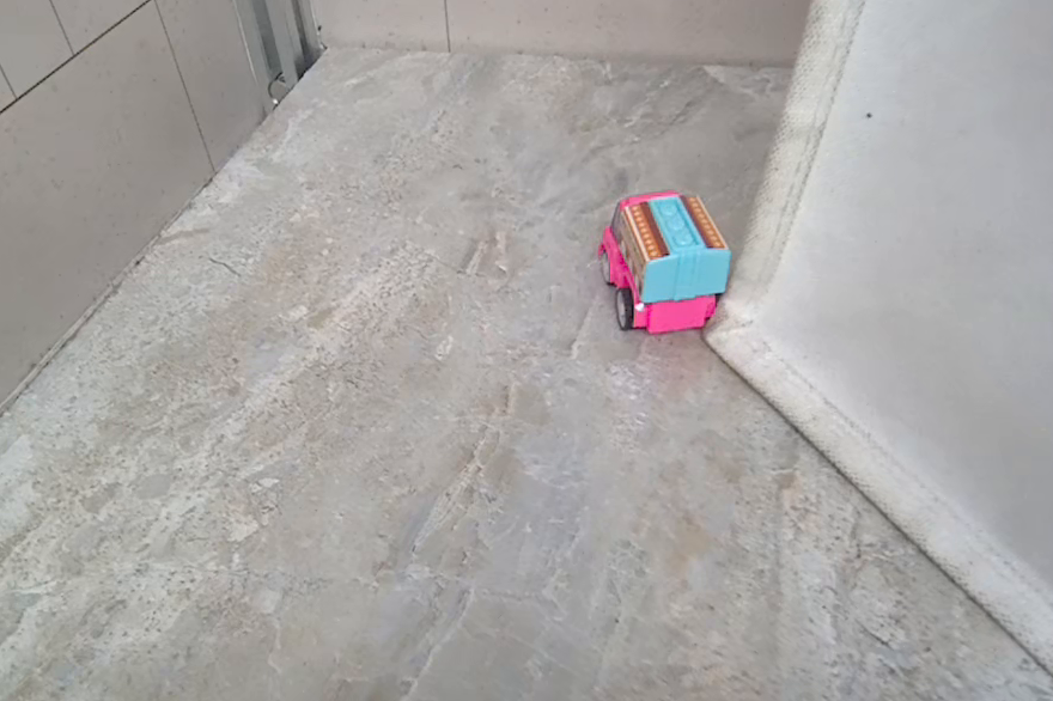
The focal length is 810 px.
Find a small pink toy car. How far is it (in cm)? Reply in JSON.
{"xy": [663, 251], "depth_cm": 23.0}
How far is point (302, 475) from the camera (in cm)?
23.5
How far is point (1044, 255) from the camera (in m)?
0.165
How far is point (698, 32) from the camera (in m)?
0.380
